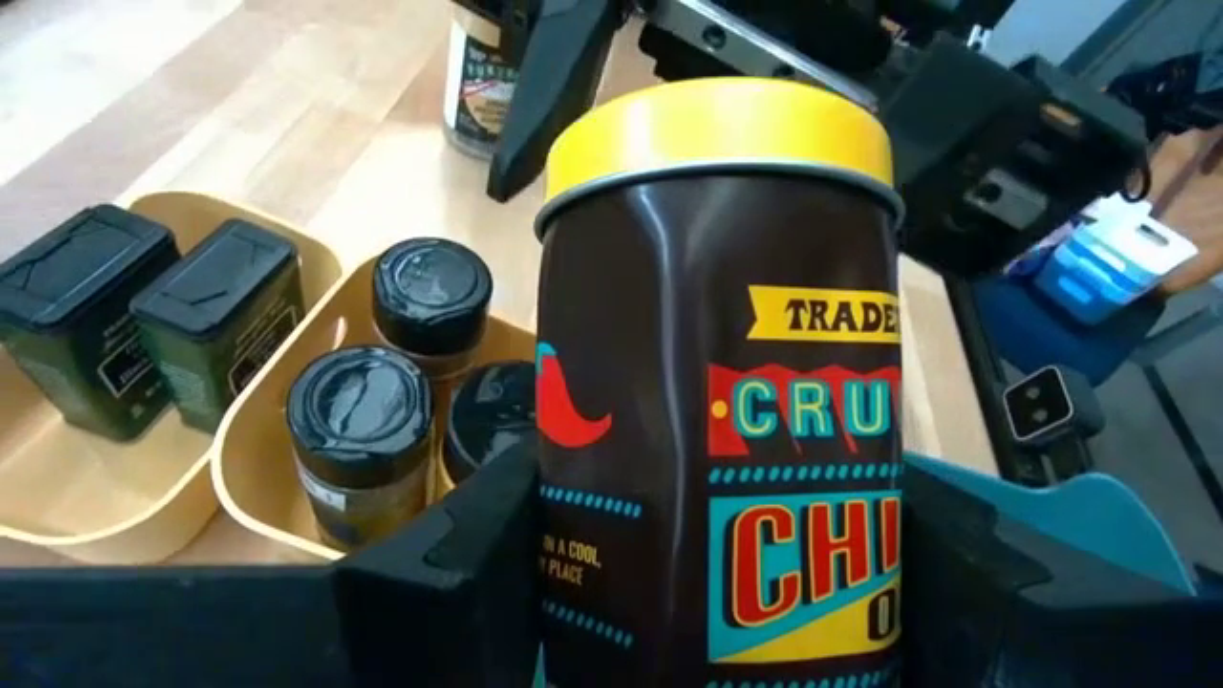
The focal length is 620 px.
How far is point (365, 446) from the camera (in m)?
0.19
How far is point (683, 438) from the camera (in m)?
0.07
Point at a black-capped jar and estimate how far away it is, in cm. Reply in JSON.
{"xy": [358, 411], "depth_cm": 19.2}
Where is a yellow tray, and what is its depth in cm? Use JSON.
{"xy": [107, 499], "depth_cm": 24.9}
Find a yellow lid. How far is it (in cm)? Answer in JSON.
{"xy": [729, 117], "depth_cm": 7.3}
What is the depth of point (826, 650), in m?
0.07
